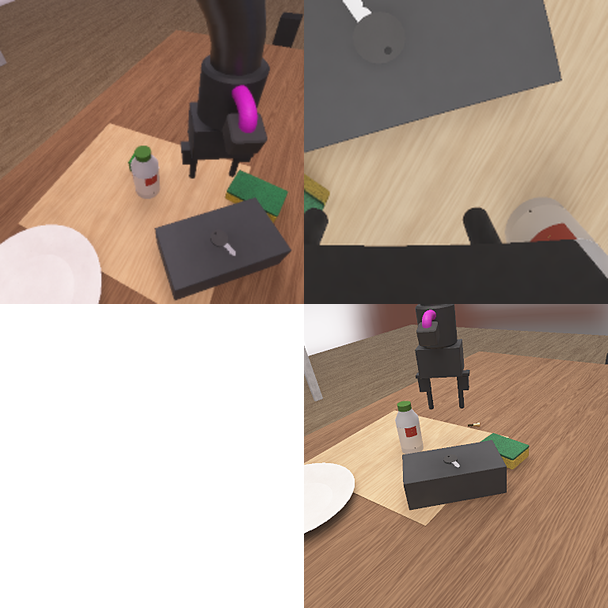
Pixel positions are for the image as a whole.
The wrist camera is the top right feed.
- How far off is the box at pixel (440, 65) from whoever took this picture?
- 8.1 in
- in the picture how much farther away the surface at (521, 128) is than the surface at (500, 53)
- 3.1 in
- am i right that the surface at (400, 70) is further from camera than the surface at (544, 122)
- no
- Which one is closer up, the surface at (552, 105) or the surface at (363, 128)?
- the surface at (363, 128)
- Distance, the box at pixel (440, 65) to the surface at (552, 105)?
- 4.4 in
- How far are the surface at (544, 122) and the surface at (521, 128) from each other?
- 0.7 in
